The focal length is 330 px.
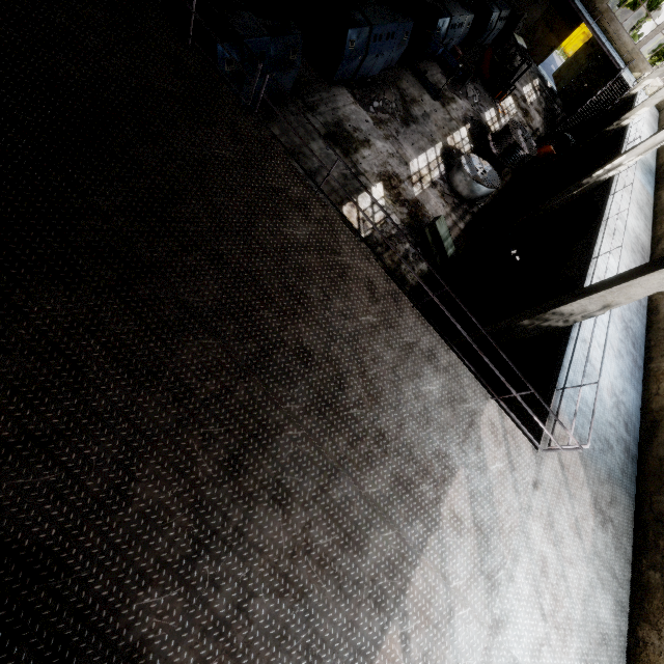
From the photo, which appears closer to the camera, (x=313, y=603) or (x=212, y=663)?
(x=212, y=663)

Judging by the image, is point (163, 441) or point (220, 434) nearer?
point (163, 441)

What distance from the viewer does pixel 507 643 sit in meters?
3.78

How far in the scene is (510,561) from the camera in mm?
4184

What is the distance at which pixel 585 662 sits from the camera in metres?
4.23

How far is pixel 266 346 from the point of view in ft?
11.6

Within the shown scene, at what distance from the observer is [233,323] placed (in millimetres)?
3451

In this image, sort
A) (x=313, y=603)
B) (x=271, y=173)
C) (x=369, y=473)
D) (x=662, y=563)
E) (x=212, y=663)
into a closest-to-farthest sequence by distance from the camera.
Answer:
(x=212, y=663)
(x=313, y=603)
(x=369, y=473)
(x=271, y=173)
(x=662, y=563)

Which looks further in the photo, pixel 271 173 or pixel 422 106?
pixel 422 106

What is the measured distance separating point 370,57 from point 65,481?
16.4 meters

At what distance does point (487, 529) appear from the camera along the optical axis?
417cm

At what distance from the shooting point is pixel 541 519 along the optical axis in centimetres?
470

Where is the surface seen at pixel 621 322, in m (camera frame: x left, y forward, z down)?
(-7.40, 8.47, -0.25)

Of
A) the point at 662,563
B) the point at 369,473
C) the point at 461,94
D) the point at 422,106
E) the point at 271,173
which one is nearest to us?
the point at 369,473

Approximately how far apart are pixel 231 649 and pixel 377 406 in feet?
8.16

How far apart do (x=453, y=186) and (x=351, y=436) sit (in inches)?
552

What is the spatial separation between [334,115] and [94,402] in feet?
42.6

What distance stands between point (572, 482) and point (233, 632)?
17.5 ft

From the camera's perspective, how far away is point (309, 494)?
325 cm

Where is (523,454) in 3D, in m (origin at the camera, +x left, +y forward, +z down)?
(-2.86, 4.96, 1.84)

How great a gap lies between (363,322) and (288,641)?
3211 mm

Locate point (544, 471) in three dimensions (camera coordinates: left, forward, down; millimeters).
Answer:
(-3240, 5070, 2131)

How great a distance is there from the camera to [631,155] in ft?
39.8
